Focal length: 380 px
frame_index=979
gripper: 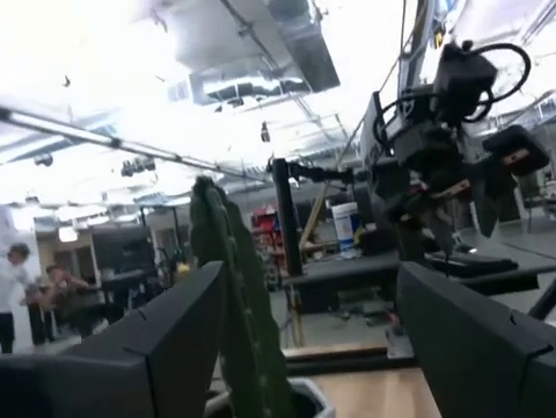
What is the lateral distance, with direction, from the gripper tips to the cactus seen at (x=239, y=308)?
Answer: left by 4.7 centimeters
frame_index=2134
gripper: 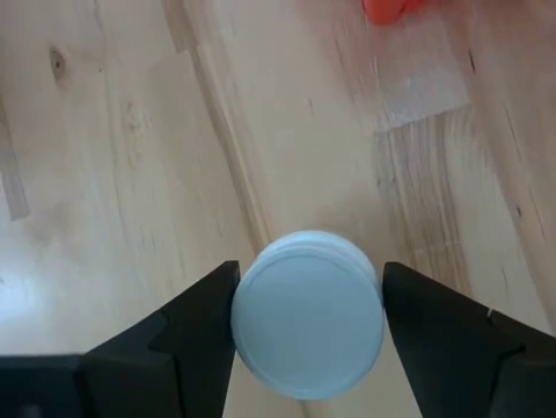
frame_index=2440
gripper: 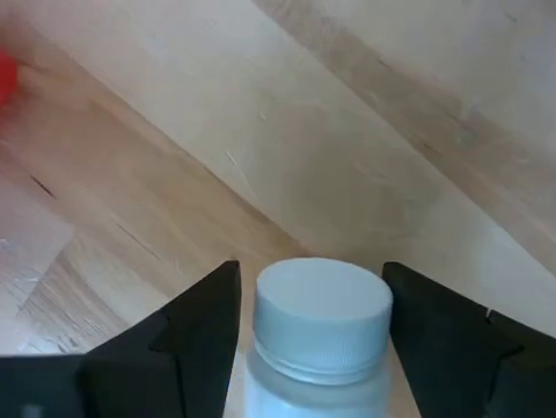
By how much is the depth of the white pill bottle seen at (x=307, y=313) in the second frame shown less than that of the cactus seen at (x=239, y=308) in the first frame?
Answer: 25.6 centimeters
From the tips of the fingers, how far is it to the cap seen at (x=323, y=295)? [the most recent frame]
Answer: 2.0 centimeters
